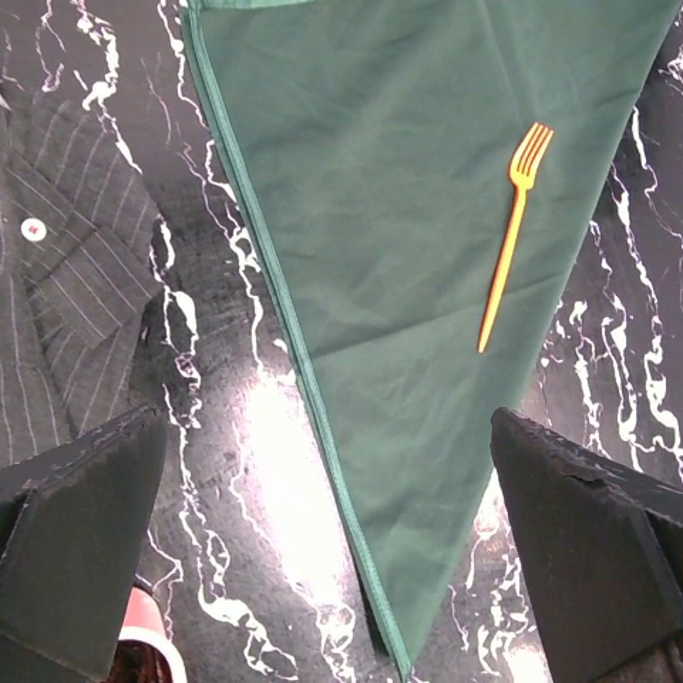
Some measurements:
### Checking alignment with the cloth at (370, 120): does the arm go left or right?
Right, judging by the image.

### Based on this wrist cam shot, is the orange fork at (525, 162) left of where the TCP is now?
no

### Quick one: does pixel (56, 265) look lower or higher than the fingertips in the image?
In the image, pixel (56, 265) appears higher than the fingertips.

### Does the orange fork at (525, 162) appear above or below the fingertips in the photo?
In the photo, the orange fork at (525, 162) is above the fingertips.

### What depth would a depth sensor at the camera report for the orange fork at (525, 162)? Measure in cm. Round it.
Close to 43 centimeters.

